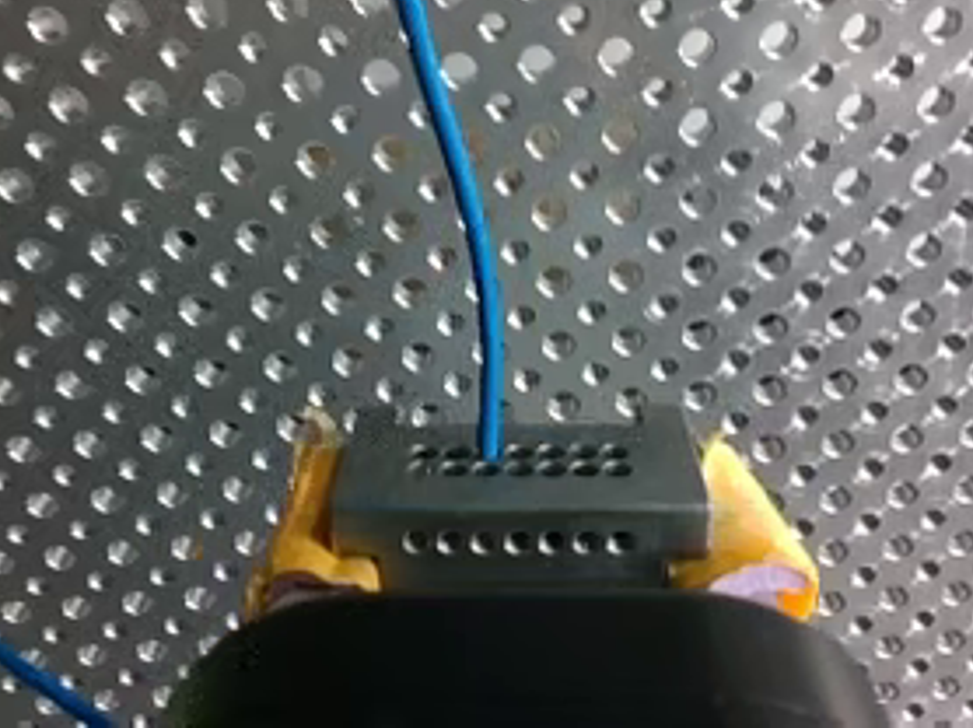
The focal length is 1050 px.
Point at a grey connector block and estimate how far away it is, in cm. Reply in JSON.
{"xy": [572, 516], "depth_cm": 11.6}
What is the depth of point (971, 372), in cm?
30.6
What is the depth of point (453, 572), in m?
0.120
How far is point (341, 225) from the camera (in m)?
0.287
